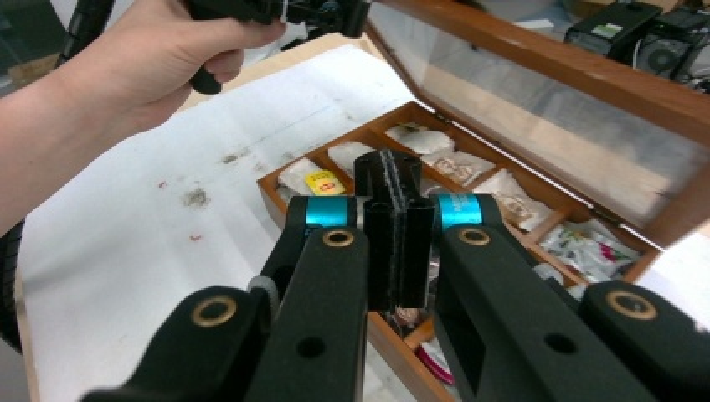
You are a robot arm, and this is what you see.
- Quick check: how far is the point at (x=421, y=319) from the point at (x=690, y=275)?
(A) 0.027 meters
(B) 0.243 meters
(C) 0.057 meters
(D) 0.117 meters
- (B)
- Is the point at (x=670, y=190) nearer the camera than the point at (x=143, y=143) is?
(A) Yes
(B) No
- (A)
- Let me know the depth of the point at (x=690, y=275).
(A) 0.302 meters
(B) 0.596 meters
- (A)
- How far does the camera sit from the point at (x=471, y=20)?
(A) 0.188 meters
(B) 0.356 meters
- (A)
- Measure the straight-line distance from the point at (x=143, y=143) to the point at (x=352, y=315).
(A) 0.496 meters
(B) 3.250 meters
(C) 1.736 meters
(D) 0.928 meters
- (A)
